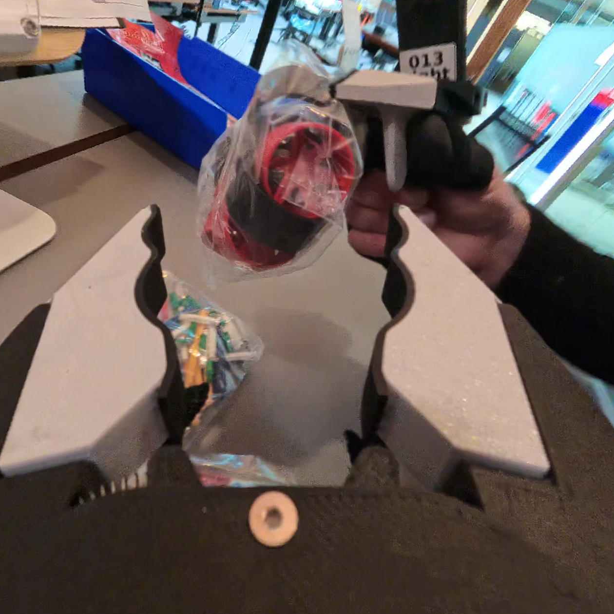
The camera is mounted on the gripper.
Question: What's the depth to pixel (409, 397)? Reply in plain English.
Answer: The depth is 7.3 centimetres.

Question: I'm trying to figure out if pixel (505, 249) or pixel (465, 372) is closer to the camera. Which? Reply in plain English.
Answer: pixel (465, 372)

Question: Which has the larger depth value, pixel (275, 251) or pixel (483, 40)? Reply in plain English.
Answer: It's pixel (483, 40).

